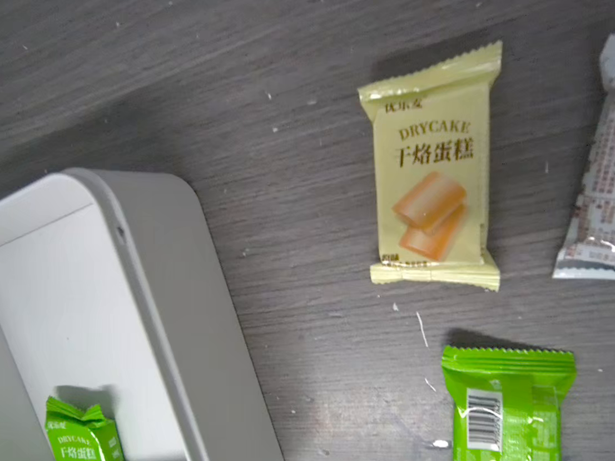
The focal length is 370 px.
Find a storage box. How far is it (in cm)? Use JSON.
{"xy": [66, 295], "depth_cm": 23.1}
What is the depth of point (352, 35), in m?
0.163
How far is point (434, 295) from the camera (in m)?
0.176
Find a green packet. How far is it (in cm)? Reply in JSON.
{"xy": [507, 387], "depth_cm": 16.4}
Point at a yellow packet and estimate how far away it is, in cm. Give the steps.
Position in the image: (430, 109)
Edge pixels: (374, 165), (488, 166)
Size in the image = √((488 − 374)² + (166 − 165)²) = 114 px
True size ≈ 4.5 cm
Depth = focal length × true size / size in the image = 370 × 4.5 / 114 = 14.6 cm
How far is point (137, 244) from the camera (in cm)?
14.8
